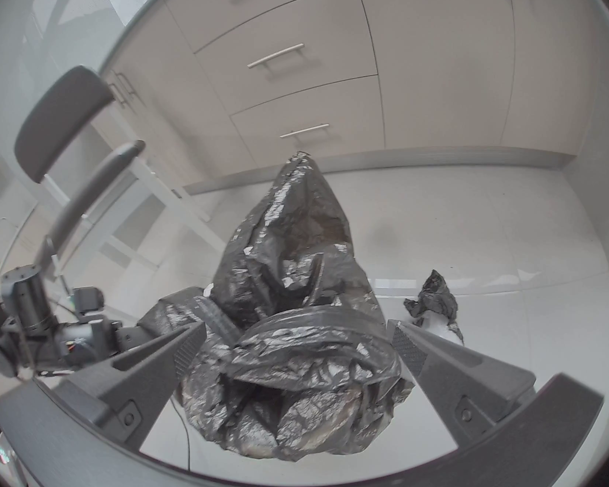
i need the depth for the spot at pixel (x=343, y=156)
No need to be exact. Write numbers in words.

Six hundred twenty-four millimetres

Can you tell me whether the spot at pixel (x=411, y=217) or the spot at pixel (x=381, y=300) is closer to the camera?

The spot at pixel (x=381, y=300)

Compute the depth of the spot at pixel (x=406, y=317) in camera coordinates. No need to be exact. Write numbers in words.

Three hundred seventy-four millimetres

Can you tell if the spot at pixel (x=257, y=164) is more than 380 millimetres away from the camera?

Yes

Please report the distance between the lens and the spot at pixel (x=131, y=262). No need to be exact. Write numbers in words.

Eight hundred thirty-four millimetres

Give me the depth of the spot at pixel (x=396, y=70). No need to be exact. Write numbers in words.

Three hundred twenty-one millimetres

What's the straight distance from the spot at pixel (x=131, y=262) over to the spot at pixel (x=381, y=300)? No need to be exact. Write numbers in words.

One thousand two hundred twenty-nine millimetres

